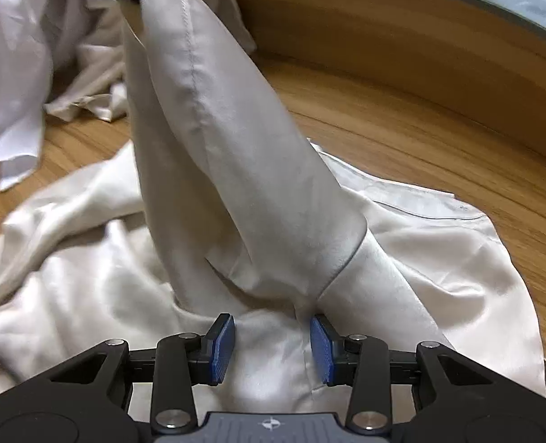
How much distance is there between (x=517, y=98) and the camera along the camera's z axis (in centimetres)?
27.4

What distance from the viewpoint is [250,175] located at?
0.361 ft

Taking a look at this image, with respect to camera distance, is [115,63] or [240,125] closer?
[240,125]

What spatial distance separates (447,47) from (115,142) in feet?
1.213

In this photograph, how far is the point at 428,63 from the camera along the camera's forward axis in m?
0.308

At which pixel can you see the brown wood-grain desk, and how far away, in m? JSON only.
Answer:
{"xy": [528, 155], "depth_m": 0.288}

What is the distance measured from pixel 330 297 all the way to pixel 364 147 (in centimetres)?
20.8

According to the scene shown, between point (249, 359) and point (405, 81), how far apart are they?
1.122 feet

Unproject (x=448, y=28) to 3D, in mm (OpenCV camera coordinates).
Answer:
(181, -200, 264)

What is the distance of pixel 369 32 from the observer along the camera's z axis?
1.038 feet

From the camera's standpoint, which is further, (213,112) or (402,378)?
(213,112)

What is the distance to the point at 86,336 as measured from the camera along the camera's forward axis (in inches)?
7.31

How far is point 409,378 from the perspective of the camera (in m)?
0.080

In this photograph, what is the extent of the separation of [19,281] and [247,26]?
395mm

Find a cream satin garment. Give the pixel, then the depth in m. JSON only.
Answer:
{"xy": [416, 254], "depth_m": 0.217}

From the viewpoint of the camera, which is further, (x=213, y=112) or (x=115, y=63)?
(x=115, y=63)

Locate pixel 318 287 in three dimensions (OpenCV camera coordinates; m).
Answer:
(0.017, 0.025, 0.124)

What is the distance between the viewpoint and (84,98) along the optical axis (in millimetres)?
337

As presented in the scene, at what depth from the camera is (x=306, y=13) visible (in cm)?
32.9
